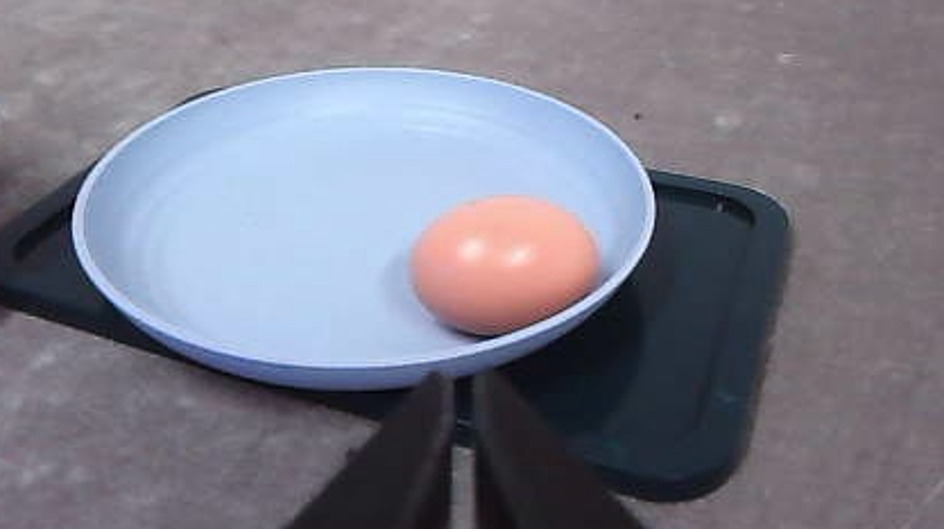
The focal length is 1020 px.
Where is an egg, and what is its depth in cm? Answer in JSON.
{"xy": [501, 261], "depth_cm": 30.8}
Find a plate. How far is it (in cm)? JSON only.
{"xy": [250, 224], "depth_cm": 37.7}
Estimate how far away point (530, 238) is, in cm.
31.3
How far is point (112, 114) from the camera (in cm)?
47.2
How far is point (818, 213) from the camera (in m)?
0.40
